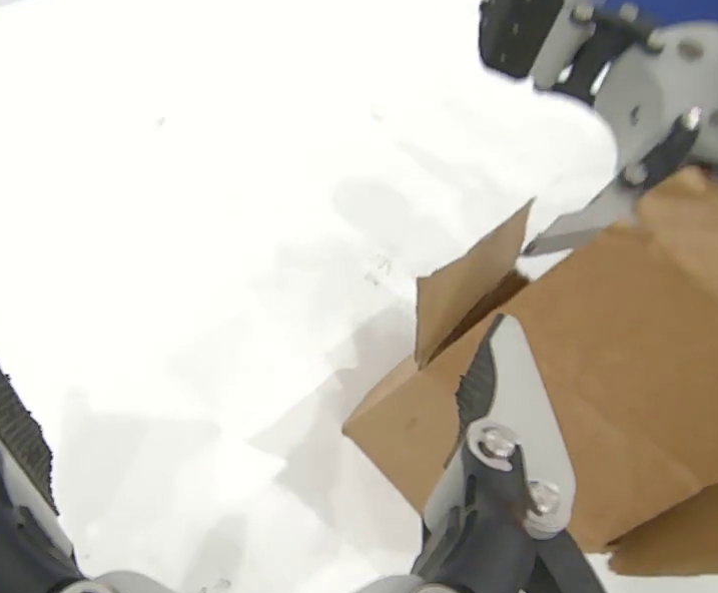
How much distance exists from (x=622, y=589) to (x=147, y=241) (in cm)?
30.2

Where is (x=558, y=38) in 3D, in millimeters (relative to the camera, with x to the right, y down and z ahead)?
(94, -122, 247)

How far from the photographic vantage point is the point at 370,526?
22.4 centimetres

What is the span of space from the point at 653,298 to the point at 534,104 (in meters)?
0.361

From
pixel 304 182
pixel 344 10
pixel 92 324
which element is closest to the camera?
pixel 92 324

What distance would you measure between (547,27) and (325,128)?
0.146 m

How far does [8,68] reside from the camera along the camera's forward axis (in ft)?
0.853

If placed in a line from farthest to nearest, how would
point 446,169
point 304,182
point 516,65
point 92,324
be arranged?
point 446,169 > point 304,182 > point 516,65 > point 92,324

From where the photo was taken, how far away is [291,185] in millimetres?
303

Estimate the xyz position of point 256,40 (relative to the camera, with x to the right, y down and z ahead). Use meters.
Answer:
(-0.077, -0.197, 0.360)

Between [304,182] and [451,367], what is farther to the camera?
[304,182]

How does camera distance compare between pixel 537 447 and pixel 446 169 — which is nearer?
pixel 537 447

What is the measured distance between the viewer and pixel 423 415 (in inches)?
7.75

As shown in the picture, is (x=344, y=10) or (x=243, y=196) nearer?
(x=243, y=196)

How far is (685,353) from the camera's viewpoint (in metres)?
0.142

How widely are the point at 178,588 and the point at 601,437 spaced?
16.5 cm

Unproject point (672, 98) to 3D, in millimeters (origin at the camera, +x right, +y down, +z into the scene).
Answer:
(130, -83, 224)

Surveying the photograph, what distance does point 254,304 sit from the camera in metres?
0.254

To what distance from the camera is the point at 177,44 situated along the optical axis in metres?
0.326

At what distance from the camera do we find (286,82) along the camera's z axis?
34.8cm

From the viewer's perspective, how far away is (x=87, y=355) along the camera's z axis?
0.205m

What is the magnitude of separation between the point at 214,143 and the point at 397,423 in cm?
20.4

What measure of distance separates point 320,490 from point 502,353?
14.4 centimetres
